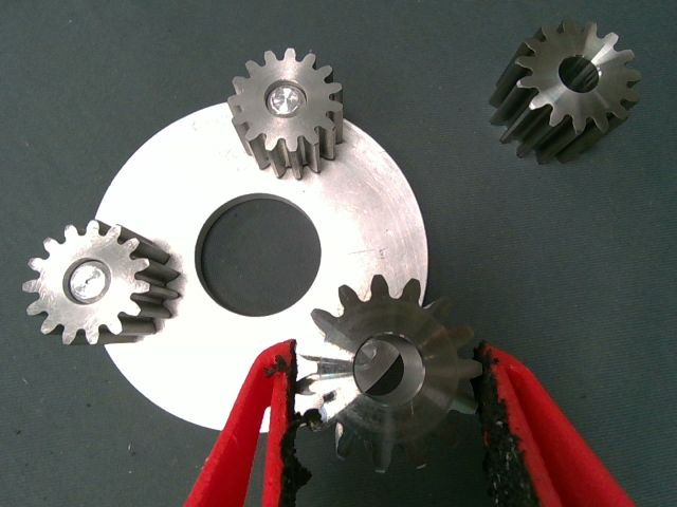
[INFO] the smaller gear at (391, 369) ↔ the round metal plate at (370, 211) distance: 6.5 centimetres
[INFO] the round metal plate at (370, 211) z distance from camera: 17.2 centimetres
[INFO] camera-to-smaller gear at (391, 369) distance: 14.6 centimetres
